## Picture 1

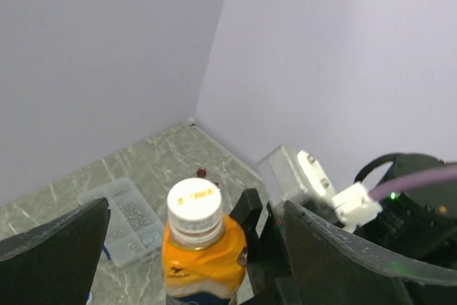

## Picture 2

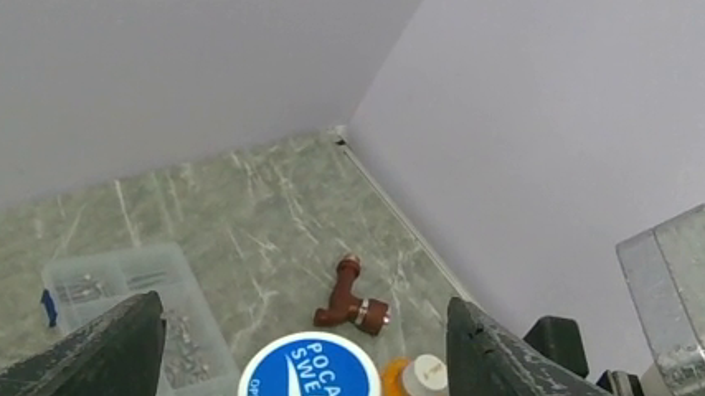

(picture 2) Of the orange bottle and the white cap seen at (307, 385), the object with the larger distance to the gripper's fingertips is the orange bottle.
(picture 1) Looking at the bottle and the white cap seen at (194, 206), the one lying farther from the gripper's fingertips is the bottle.
